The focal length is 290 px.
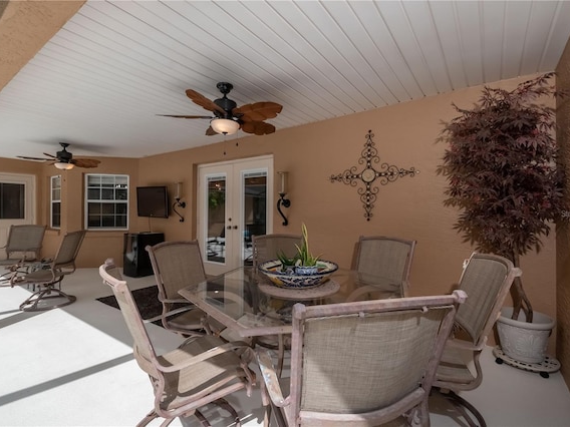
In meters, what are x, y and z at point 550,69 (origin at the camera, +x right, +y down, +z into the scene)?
(2.18, -1.19, 2.43)

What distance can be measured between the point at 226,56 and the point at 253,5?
22.7 inches

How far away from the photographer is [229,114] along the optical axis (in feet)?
7.90

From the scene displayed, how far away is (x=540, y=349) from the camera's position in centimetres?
225

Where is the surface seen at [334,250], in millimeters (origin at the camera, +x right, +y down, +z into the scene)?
(624, 464, 3653)

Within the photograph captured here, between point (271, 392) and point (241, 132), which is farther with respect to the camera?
point (241, 132)

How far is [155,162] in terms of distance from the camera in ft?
19.8

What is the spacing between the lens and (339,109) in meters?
3.37

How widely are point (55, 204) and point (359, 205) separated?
7.37 meters

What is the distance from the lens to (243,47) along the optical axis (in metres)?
2.04

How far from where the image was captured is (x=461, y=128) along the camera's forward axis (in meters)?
2.52

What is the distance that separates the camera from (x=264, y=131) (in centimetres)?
275

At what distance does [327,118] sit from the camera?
12.1 feet

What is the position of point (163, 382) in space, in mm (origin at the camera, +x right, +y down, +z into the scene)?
(-537, 743, 1241)

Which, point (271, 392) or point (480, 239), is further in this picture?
point (480, 239)

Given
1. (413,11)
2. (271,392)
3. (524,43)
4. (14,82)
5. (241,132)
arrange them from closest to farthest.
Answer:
(271,392) → (413,11) → (524,43) → (14,82) → (241,132)

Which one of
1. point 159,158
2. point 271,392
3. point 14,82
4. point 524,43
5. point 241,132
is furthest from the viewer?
point 159,158

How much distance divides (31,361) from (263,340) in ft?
6.32

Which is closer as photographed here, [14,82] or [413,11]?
[413,11]

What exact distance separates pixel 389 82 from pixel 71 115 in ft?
12.2

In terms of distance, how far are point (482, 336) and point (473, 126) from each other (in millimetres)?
1768

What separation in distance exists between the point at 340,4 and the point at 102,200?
6.63m

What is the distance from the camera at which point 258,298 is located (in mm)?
1837
